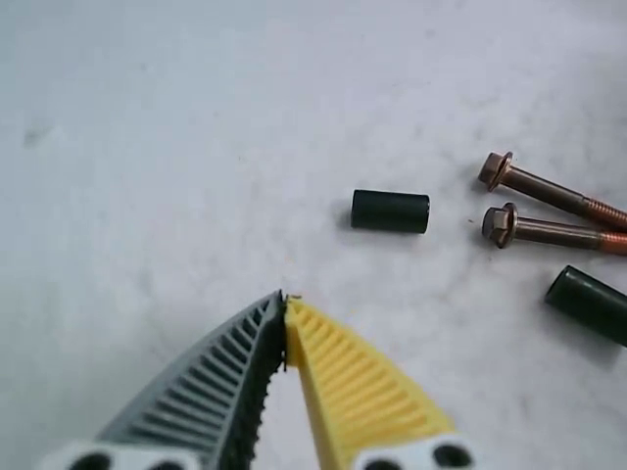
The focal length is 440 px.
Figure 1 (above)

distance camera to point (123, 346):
17.5 cm
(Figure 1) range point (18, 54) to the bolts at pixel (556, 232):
29.6 cm
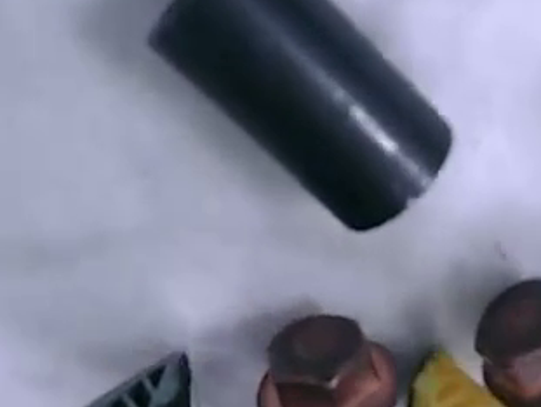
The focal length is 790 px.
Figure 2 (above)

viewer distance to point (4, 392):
11.9 cm
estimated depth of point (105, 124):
10.2 cm
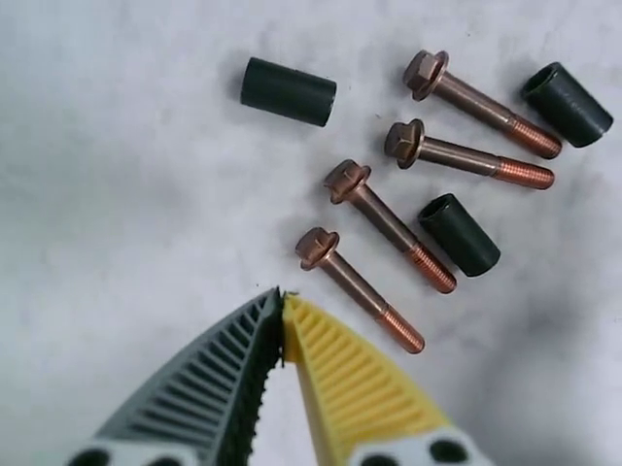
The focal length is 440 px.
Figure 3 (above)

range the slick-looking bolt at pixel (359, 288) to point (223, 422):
9.5 cm
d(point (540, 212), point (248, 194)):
11.7 cm
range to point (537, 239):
18.1 cm
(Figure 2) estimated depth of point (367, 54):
8.9 cm
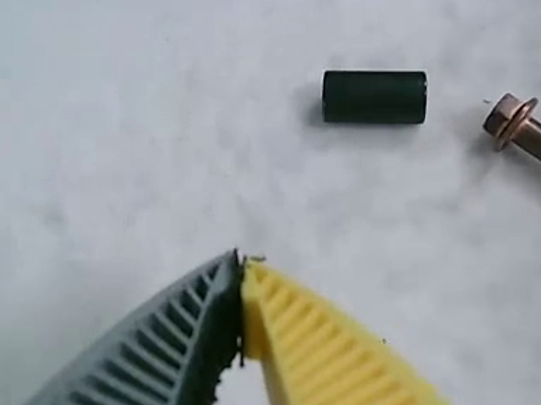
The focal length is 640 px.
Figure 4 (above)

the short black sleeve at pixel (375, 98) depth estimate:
19.8 cm
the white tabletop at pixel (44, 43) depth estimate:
23.0 cm
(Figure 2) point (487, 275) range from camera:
11.2 cm
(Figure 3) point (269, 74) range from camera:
14.7 cm
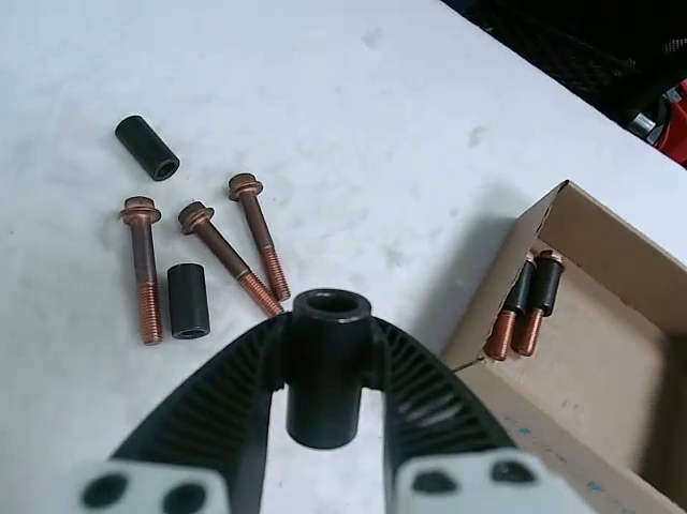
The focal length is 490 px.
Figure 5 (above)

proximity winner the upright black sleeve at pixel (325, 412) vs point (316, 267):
the upright black sleeve at pixel (325, 412)
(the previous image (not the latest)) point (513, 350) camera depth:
17.9 cm
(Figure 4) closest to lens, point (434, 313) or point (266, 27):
point (434, 313)
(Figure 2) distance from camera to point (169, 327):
11.4 cm
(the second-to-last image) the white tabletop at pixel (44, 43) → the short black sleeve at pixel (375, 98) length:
12.2 cm
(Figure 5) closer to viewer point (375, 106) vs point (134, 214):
point (134, 214)
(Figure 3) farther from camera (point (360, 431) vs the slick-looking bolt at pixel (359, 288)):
the slick-looking bolt at pixel (359, 288)
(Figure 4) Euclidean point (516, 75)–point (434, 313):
8.6 cm
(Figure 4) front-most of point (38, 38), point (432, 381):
point (432, 381)
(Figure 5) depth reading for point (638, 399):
26.8 cm
